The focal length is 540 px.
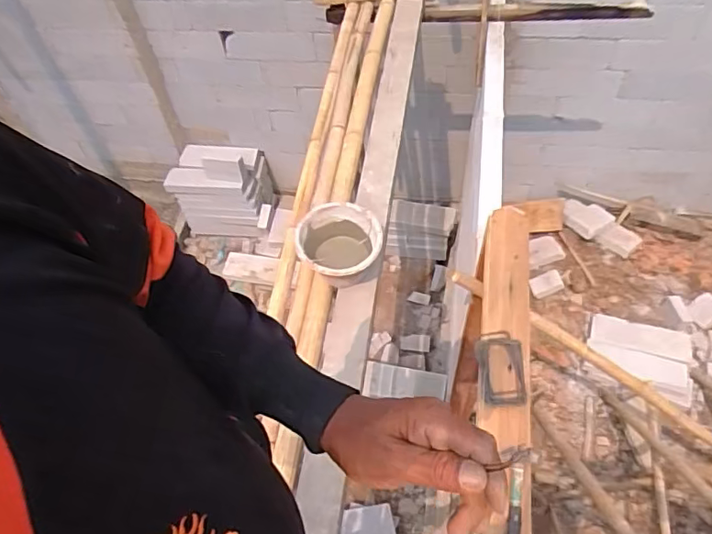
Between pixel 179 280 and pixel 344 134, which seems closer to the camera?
pixel 179 280

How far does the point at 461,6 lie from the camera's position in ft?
7.841

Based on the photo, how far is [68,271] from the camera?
263 millimetres

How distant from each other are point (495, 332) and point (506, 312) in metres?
0.063

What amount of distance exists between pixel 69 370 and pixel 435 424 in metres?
0.228

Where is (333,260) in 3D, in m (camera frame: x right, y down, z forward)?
(-0.064, -0.020, 1.543)

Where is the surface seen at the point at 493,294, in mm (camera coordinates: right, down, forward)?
(323, 66, 1275)

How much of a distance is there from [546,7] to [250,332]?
8.340ft

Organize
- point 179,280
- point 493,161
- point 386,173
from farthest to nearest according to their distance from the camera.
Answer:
1. point 493,161
2. point 386,173
3. point 179,280

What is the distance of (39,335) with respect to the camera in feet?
0.755

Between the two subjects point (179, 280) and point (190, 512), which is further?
point (179, 280)

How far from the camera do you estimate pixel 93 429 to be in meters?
0.235

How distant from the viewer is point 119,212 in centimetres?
39.3

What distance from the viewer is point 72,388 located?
23.2 cm

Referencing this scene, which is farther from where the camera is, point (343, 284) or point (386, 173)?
point (386, 173)

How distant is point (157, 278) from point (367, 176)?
1.491m

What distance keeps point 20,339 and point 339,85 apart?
2003mm

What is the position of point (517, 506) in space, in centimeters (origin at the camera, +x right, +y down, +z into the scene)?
(29.6, 44.0, 99.3)

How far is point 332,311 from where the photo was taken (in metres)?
1.640

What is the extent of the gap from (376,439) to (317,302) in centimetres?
129.2

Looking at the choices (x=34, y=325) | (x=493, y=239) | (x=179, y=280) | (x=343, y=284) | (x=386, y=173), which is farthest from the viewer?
(x=386, y=173)

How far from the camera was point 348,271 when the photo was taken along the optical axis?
151.3cm

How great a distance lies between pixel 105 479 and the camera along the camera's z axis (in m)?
0.235
